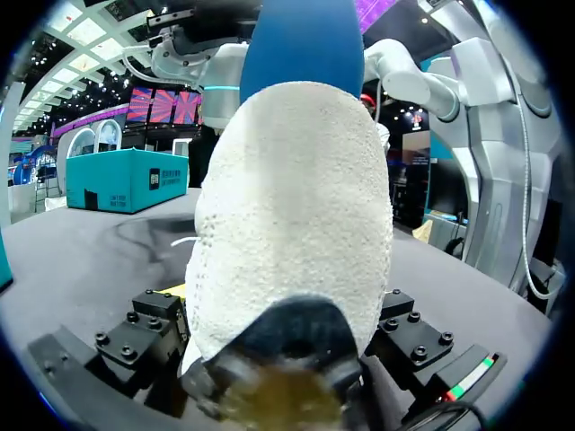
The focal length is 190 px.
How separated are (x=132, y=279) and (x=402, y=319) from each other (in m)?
0.203

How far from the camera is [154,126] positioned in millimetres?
3938

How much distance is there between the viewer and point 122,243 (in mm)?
190

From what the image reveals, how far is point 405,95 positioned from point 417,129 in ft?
14.087

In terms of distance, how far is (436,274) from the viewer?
0.184 meters

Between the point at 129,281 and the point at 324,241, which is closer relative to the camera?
the point at 324,241

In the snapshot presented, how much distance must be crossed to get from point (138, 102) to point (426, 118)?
23.523ft

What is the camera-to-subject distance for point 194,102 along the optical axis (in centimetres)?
451.8

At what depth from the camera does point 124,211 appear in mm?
315

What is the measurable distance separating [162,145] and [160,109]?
3.427 feet

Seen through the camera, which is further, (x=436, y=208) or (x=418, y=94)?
(x=436, y=208)

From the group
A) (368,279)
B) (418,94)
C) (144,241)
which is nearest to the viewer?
(368,279)

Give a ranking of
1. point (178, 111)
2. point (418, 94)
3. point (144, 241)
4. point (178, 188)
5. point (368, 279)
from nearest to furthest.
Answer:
point (368, 279)
point (144, 241)
point (418, 94)
point (178, 188)
point (178, 111)

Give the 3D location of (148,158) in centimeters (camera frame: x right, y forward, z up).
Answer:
(-31.5, 35.9, 13.5)

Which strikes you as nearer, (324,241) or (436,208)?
(324,241)

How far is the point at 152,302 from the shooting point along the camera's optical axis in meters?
0.061

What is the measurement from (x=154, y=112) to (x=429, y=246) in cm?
592.5

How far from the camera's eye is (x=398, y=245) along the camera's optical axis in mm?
297

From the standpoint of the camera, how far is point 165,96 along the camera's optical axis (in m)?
3.868

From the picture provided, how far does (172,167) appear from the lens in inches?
19.95

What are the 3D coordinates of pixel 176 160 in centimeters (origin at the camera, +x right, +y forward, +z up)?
(-33.5, 52.8, 17.6)

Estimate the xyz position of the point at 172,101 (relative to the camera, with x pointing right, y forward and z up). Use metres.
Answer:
(-3.089, 4.042, 3.209)

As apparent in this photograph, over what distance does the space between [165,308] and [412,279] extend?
237 mm
